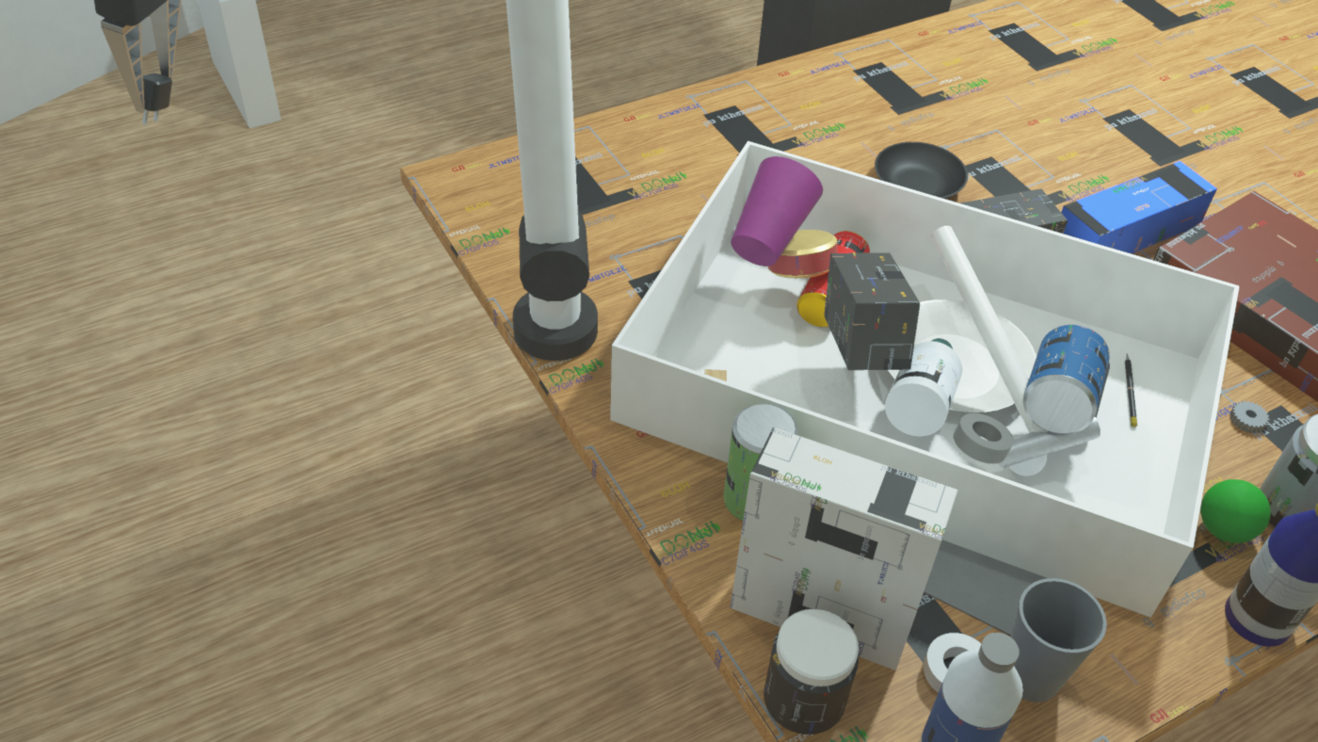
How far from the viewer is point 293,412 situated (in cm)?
243.5

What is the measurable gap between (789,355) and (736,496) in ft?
0.830

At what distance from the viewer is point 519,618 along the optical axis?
214.1cm

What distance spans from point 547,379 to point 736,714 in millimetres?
843

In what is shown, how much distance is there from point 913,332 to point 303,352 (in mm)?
1572

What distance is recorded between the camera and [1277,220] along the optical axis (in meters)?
1.610

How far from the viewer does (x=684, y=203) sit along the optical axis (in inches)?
65.97

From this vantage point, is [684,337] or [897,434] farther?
[684,337]

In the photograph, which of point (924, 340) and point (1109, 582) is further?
point (924, 340)

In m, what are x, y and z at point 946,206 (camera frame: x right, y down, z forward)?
(0.347, -0.198, 1.514)

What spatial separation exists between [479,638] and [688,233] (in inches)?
37.78

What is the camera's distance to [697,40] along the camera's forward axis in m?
3.403

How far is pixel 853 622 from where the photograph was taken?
46.39 inches

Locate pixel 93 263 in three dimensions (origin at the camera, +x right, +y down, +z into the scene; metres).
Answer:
(-1.219, -0.232, 2.702)

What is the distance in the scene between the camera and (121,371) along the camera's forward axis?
2.490 m

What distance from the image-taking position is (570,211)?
52.75 inches

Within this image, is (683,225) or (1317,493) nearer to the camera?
(1317,493)
